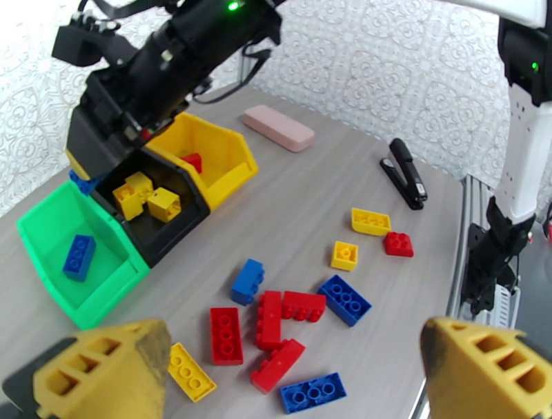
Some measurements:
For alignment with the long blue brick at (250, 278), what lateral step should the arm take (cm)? 4.7 cm to the left.
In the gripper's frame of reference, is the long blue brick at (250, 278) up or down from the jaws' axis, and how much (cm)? 14.3 cm down.
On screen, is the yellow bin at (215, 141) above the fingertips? Yes.
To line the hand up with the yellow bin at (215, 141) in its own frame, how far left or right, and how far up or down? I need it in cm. 12.5 cm to the left, 4.3 cm down.
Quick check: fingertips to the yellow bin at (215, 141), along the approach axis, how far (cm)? About 40.8 cm.
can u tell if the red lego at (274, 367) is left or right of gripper Left.
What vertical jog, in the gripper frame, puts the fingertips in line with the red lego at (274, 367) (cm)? 17.6 cm down.
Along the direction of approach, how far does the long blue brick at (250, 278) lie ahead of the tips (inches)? About 7.4 in.
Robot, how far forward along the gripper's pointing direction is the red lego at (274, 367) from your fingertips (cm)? About 8.7 cm.
